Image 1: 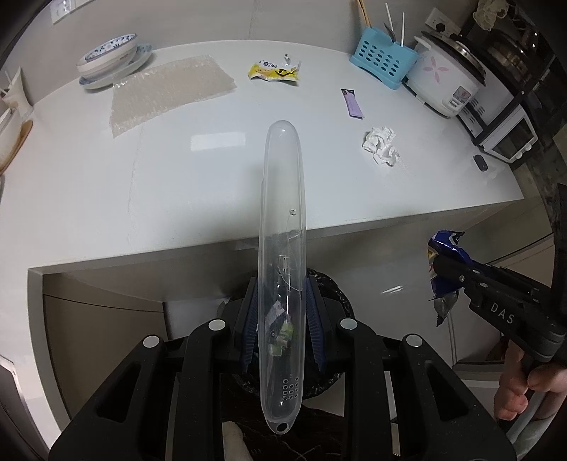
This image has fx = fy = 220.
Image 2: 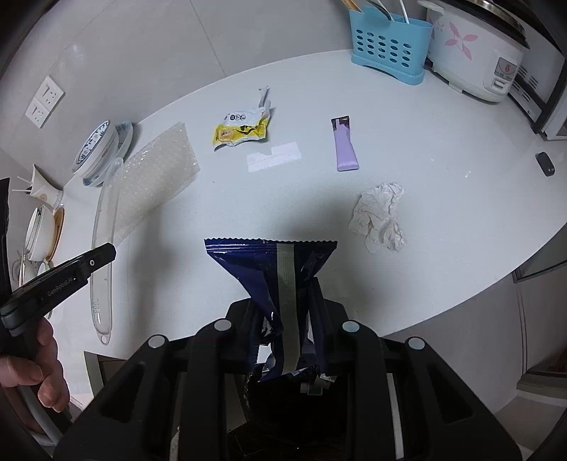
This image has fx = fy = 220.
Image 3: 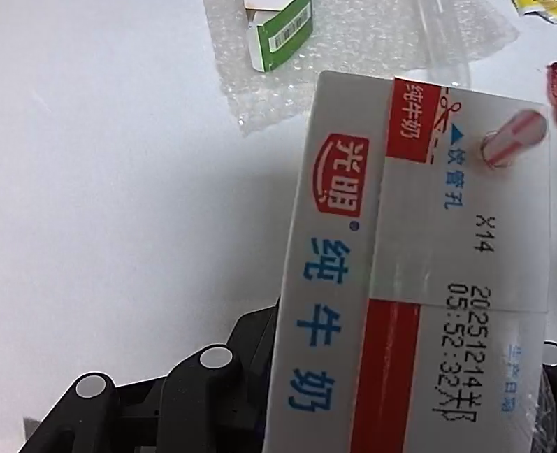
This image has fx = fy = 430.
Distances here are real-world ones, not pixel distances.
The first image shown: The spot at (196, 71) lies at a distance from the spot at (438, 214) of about 52.1 centimeters.
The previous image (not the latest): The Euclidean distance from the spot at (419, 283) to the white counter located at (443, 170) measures 15.8 centimeters.
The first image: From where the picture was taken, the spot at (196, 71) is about 31.3 centimeters away.
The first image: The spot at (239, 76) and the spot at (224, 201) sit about 27.6 centimeters from each other.
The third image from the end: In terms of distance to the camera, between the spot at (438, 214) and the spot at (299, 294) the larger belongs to the spot at (438, 214).
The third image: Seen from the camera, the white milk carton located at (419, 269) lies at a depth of 6.5 centimeters.
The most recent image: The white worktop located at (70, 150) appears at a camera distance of 27.9 centimeters.
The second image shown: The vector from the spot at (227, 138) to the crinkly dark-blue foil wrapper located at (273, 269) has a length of 26.9 centimeters.
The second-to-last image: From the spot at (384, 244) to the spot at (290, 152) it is 16.9 centimeters.
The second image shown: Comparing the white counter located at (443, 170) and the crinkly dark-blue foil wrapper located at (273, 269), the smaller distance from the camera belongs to the crinkly dark-blue foil wrapper.
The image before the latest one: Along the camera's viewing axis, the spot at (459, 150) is 23.8 centimeters out.
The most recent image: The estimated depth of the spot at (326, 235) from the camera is 6.8 centimeters.
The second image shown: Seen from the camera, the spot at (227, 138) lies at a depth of 30.4 centimeters.
